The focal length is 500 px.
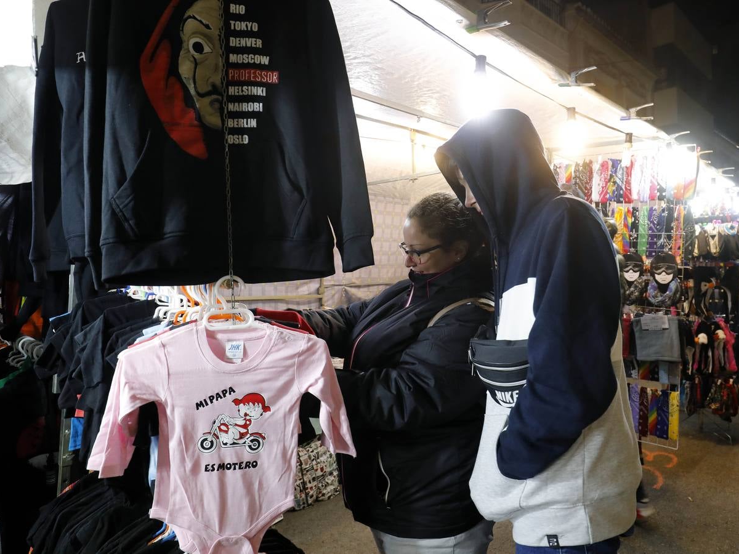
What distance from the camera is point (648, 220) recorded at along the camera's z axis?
3.96m

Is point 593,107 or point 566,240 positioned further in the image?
point 593,107

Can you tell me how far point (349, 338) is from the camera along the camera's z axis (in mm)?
1739

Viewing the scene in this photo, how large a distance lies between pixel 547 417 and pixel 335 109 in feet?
2.86

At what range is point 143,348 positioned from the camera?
3.51 ft

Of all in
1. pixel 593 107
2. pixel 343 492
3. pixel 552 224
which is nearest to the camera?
pixel 552 224

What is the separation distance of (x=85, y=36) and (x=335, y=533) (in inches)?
115

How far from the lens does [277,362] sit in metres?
1.14

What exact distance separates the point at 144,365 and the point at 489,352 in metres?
0.79

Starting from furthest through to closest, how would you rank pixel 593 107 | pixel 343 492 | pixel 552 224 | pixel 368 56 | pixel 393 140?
pixel 393 140
pixel 593 107
pixel 368 56
pixel 343 492
pixel 552 224

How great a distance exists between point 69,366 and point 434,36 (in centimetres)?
202

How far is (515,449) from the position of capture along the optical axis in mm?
1137

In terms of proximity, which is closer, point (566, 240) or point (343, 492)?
point (566, 240)

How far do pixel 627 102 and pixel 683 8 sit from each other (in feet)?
12.4

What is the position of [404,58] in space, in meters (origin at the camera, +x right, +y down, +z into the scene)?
(0.17, -1.09, 2.49)

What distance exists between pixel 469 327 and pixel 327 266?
0.51m

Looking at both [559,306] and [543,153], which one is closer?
[559,306]

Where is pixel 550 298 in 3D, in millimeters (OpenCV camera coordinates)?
(398, 48, 1095)

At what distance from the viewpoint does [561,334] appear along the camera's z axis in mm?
1078

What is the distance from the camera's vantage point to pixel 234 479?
1105mm

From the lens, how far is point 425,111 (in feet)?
11.5

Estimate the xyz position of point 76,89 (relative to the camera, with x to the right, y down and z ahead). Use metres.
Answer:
(-0.73, -0.46, 1.22)

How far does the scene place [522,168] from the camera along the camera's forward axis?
1.26m
